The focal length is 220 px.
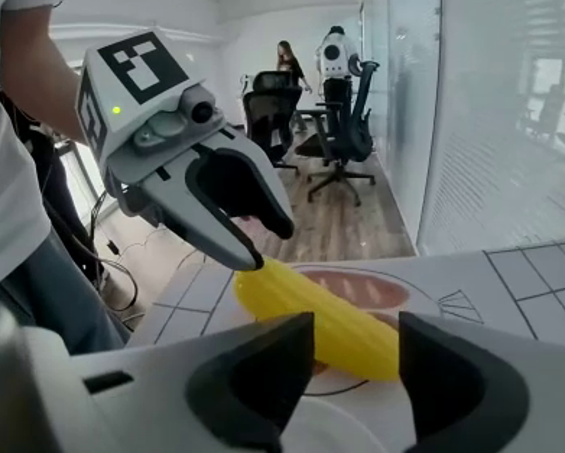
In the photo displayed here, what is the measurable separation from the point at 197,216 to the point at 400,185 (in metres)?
1.50

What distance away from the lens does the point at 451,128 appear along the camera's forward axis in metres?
0.56

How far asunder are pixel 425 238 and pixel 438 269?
36.43 inches

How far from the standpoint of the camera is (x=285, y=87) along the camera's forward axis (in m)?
1.43

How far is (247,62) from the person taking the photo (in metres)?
3.15

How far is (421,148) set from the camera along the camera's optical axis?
2.848 ft

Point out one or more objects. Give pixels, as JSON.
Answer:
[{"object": "cob", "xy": [318, 327]}]

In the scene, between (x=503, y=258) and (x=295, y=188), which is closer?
(x=503, y=258)

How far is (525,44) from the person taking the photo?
6.34 inches

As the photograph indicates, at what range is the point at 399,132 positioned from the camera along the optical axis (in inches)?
49.15

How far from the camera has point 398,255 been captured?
1099 mm

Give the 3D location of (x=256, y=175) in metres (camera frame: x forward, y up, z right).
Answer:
(0.196, 0.044, -0.024)

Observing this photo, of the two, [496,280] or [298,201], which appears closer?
[496,280]

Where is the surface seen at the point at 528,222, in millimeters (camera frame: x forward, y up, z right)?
(266, -4, 498)

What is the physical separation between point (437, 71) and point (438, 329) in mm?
957

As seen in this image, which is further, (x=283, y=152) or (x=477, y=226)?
(x=283, y=152)

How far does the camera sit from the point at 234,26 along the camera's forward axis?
2.87m

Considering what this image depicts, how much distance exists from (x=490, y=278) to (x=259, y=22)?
4.27m
